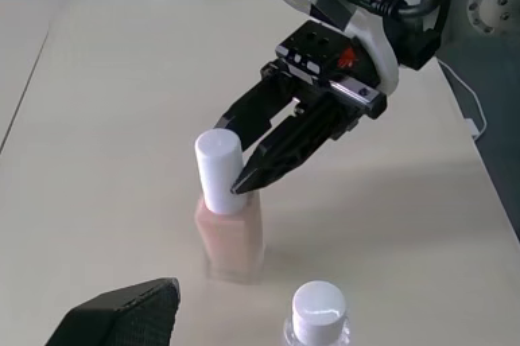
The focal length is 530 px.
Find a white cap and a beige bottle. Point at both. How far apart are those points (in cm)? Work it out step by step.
White cap: at (218, 147), depth: about 27.2 cm
Beige bottle: at (228, 218), depth: about 29.8 cm
Difference across the image: about 3.5 cm
Depth difference = 29.8 - 27.2 = 2.6 cm
Total distance = sqrt(difference across the image^2 + depth difference^2) = sqrt(3.5^2 + 2.6^2) = 4.4 cm
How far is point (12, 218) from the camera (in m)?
0.381
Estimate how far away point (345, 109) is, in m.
0.296
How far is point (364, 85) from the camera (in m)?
0.283
